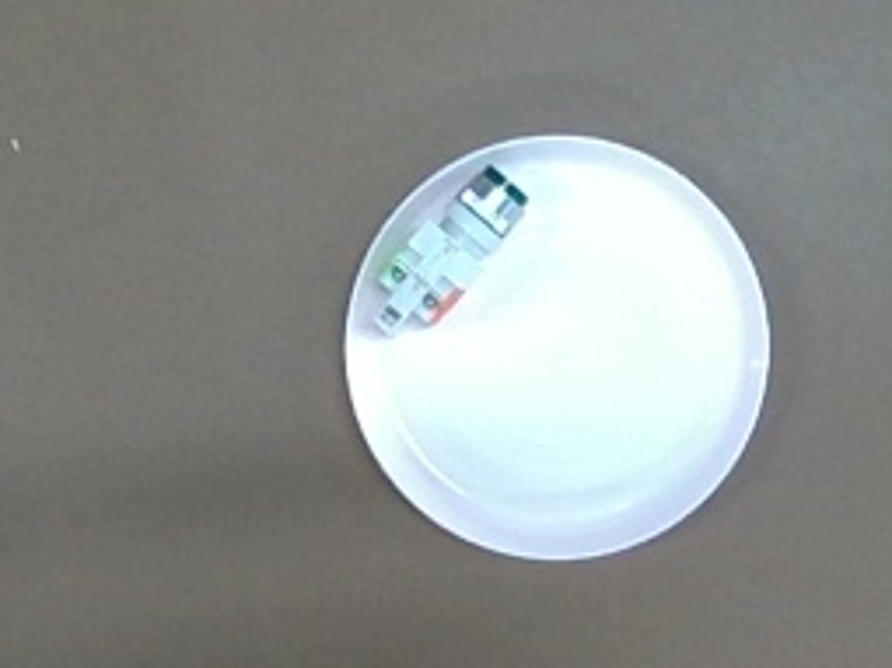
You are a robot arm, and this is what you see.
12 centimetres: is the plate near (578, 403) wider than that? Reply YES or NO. YES
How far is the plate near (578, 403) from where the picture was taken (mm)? 607 millimetres
